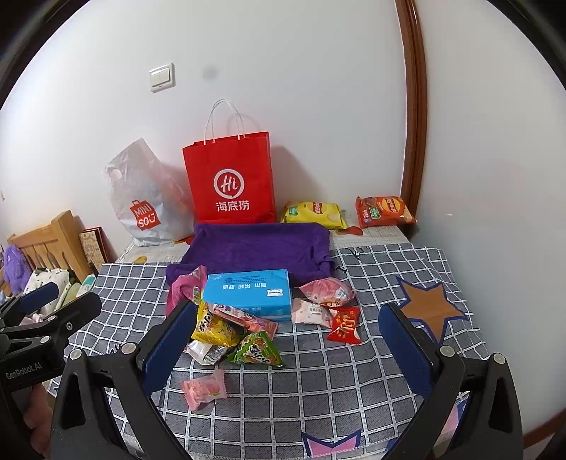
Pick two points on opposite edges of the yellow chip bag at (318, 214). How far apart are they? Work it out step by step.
True size ≈ 16.8 cm
Opposite edges: (284, 212), (342, 217)
Size in the image = √((342 - 284)² + (217 - 212)²) = 58 px
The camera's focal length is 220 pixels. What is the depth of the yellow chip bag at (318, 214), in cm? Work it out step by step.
Distance = focal length × true size / size in the image = 220 × 16.8 / 58 = 63.7 cm
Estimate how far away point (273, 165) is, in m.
0.646
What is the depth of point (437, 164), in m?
0.515
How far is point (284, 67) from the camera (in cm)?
48.2
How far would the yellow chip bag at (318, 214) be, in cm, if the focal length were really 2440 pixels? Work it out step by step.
Distance = focal length × true size / size in the image = 2440 × 16.8 / 58 = 706.8 cm
